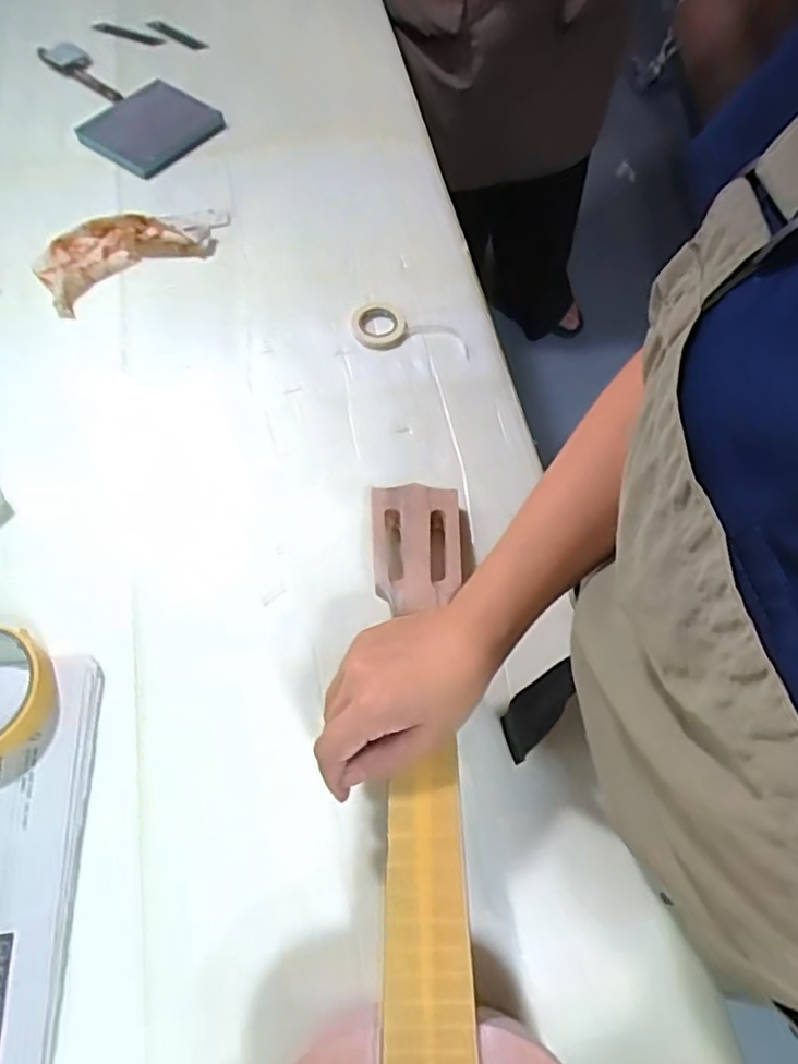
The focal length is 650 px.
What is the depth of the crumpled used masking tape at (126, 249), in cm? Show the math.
Endpoints: (49, 294), (225, 214)
Physical size ≈ 18.2 cm
Size in pixels = √((225 − 49)² + (294 − 214)²) = 193 px
Depth = focal length × physical size / size in pixels = 650 × 18.2 / 193 = 61.3 cm
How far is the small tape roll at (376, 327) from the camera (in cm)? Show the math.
Endpoints: (352, 327), (408, 327)
Physical size ≈ 5.0 cm
Size in pixels = 408 − 352 = 56 px
Depth = focal length × physical size / size in pixels = 650 × 5.0 / 56 = 58.0 cm
